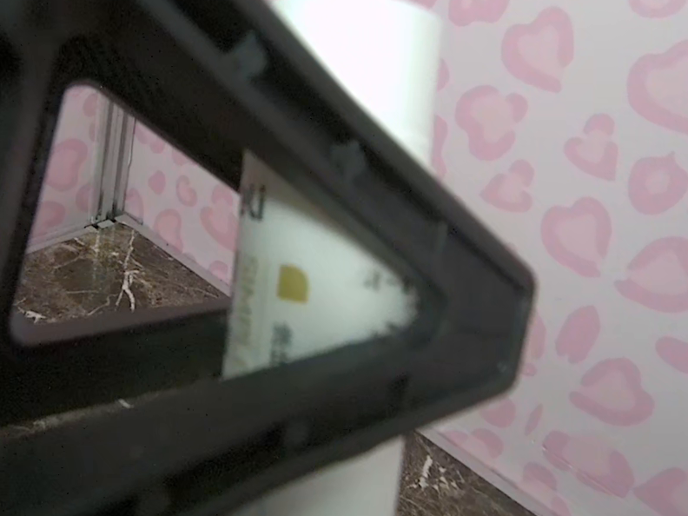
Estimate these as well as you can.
Query: What's the 3D distance the spot at pixel (406, 38) to the spot at pixel (641, 162)? Measure in centimeters.
Result: 48.6
Query: Give me the range from the camera to the spot at pixel (401, 433). Measure in centimeters.
Result: 6.8
Query: So how far is the spot at pixel (401, 433) from the spot at pixel (560, 359)? Measure in centimeters.
Result: 54.4
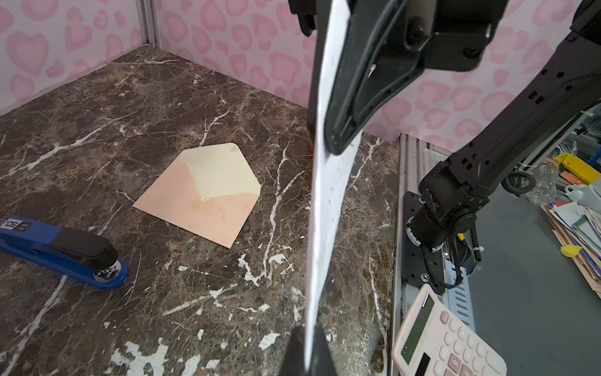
Query: What's the 3D distance the spot at pixel (473, 184) to the spot at pixel (397, 343)? Measure in centimeters.
Result: 21.7
Query: Give me the range from the camera to the spot at pixel (397, 343). Measure in centimeters.
Result: 34.7
Query: So how far is the spot at pixel (513, 135) from the spot at pixel (232, 9)? Measure in centimeters.
Result: 64.7
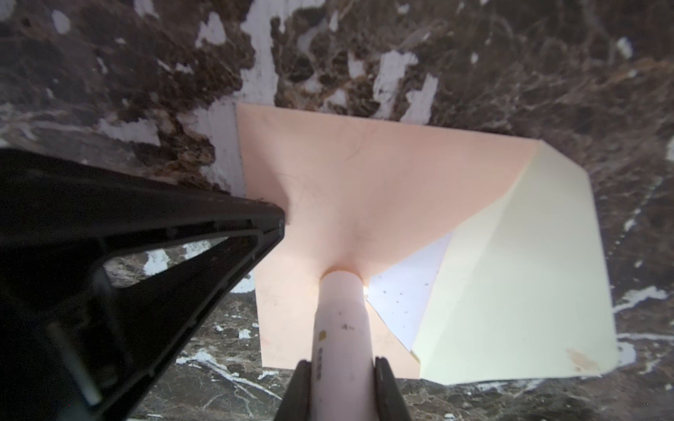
Query: What's the 3D distance the spot at pixel (422, 325) to the spot at pixel (107, 8)? Measure in centimeters.
Result: 18.5
Query: Give me the range from the camera to the spot at pixel (107, 8). Measure in centimeters.
Result: 8.0
Query: So how far is the spot at pixel (292, 145) from the spot at pixel (149, 86)? Measure in centimeters.
Result: 5.4
